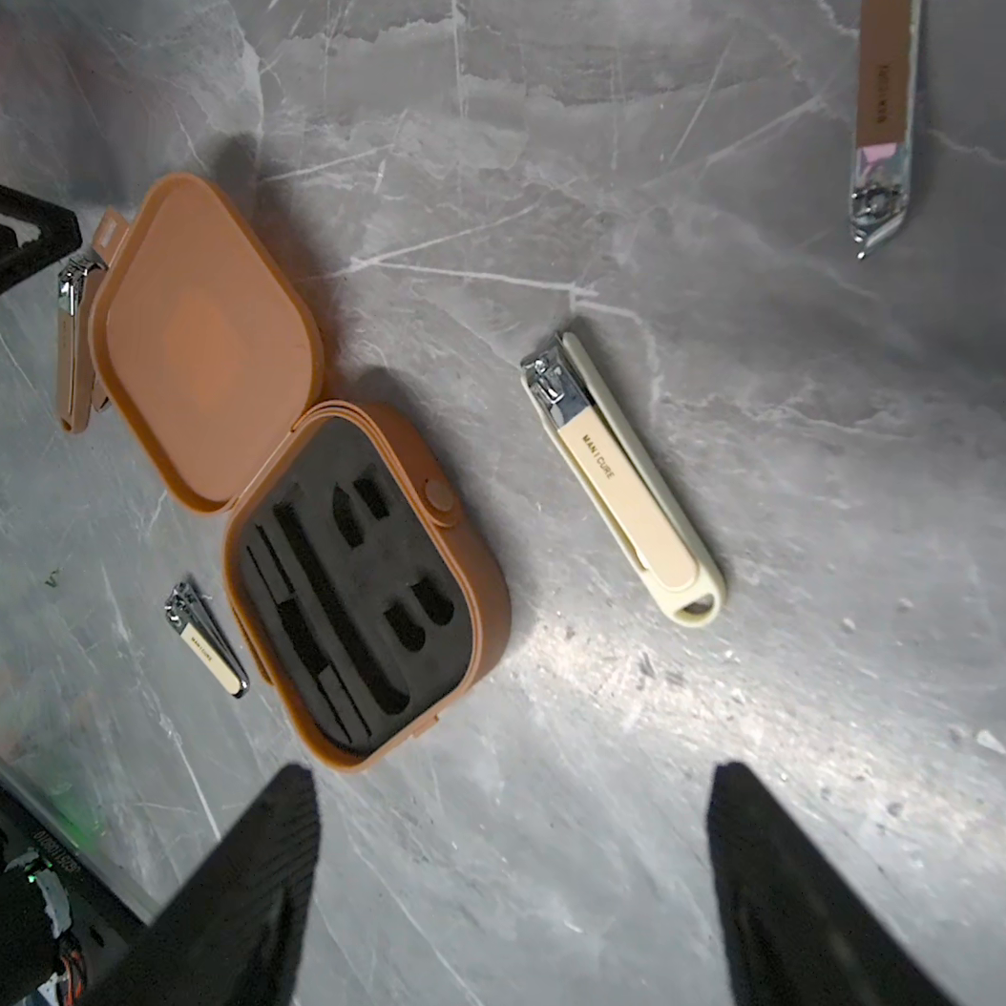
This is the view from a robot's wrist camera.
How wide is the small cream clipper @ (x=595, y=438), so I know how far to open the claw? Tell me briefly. Best guess: 19 millimeters.
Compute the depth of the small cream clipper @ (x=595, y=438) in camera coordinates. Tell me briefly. Close to 182 millimeters.
